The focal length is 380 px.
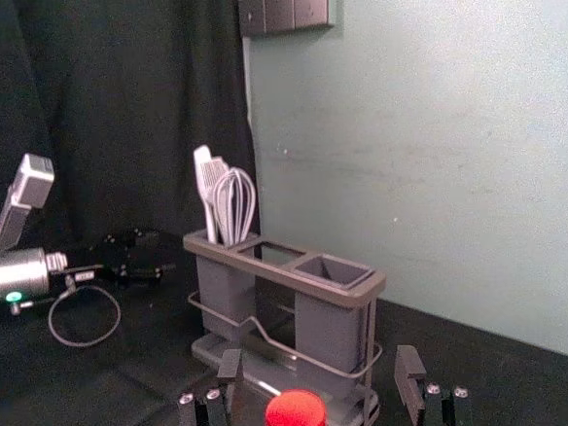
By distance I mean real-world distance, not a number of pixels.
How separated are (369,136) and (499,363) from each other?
55.9 centimetres

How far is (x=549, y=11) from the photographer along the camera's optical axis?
630 mm

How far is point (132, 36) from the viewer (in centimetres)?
87.0

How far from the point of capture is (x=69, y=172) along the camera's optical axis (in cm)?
86.3

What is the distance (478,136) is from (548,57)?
0.552ft

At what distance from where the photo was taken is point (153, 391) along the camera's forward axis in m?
0.438

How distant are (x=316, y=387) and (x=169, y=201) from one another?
752 millimetres

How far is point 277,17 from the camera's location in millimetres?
904

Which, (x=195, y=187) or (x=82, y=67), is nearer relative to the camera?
(x=82, y=67)

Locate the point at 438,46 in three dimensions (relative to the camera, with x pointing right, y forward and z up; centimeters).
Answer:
(30.3, 74.5, 32.8)

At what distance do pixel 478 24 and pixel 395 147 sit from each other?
275 mm

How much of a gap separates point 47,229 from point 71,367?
0.477 metres

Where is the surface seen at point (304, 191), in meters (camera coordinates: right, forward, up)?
(0.057, 1.031, 0.058)

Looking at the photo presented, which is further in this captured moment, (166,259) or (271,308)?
(166,259)

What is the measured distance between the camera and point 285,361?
461 mm

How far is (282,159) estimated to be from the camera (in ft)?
3.450

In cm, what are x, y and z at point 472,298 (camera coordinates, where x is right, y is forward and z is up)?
(41.4, 82.5, -18.7)

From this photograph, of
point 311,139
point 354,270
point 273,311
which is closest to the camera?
point 354,270

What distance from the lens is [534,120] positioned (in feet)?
2.228

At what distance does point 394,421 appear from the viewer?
0.388m

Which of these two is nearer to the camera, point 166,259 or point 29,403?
point 29,403

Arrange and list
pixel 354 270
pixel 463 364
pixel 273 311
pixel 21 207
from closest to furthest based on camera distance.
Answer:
pixel 354 270 → pixel 21 207 → pixel 463 364 → pixel 273 311

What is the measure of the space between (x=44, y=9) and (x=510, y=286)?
3.578 feet
